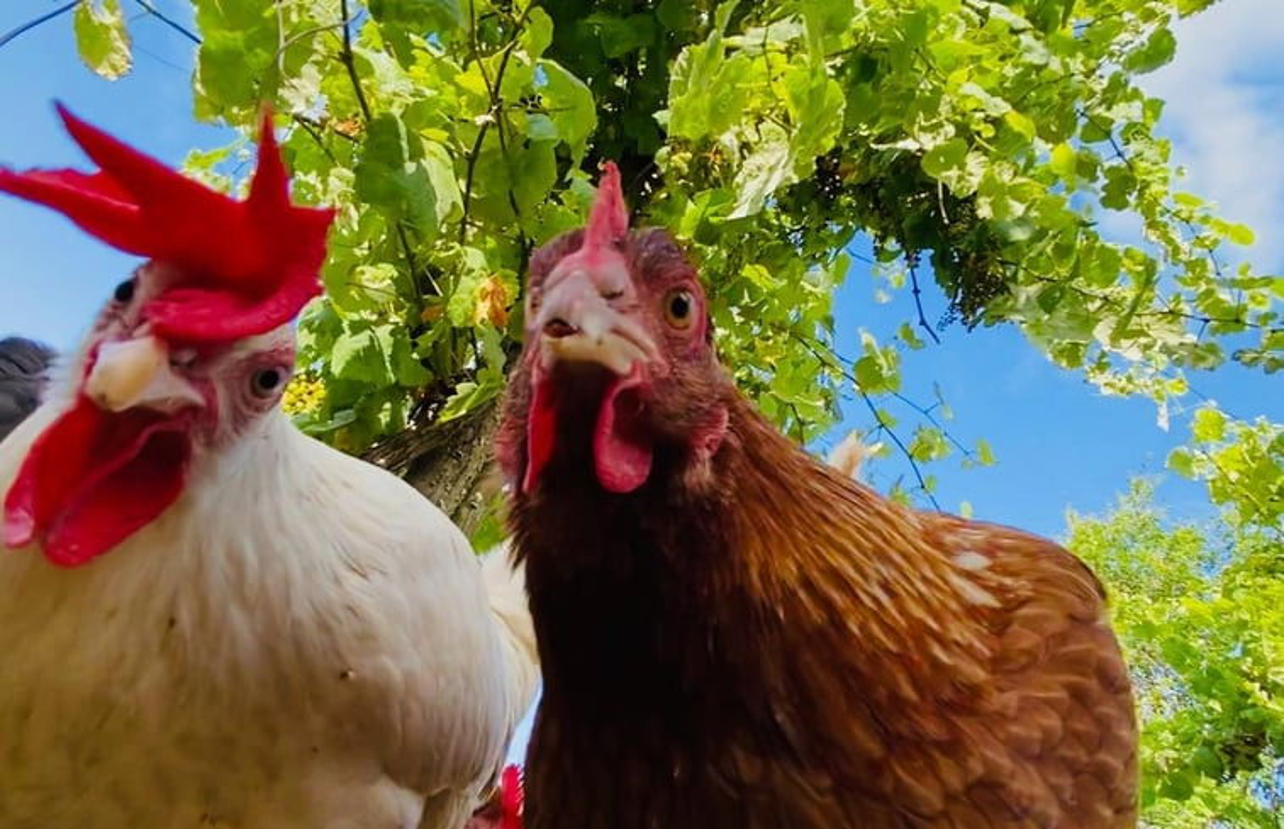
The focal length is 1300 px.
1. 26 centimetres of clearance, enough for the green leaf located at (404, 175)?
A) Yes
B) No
A) Yes
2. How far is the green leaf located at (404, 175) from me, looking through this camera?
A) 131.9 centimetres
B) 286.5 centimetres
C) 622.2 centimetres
A) 131.9 centimetres
